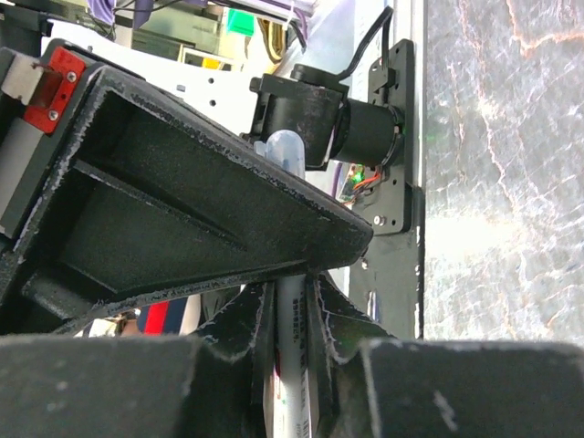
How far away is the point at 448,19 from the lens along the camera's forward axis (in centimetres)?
35.3

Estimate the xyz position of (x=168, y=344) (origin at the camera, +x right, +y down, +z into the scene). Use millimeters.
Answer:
(-11, 11, 34)

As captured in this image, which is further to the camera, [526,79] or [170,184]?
[526,79]

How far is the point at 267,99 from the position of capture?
1.086 ft

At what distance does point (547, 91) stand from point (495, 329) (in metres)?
0.164

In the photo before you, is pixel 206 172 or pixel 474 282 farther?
pixel 474 282

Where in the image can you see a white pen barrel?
[292,351]

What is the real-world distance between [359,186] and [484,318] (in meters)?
0.199

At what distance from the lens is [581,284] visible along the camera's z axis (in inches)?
8.71

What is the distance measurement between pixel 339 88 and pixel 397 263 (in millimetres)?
172

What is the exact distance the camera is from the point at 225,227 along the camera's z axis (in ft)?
0.360

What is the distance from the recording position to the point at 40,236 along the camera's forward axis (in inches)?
3.94

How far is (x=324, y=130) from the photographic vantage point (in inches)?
13.27

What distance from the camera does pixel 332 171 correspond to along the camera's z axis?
0.520 meters

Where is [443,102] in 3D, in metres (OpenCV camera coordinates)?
(0.135, -0.103, 0.346)

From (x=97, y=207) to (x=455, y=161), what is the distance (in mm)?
291

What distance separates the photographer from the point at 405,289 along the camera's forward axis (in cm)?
36.3

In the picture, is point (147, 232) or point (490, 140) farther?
point (490, 140)
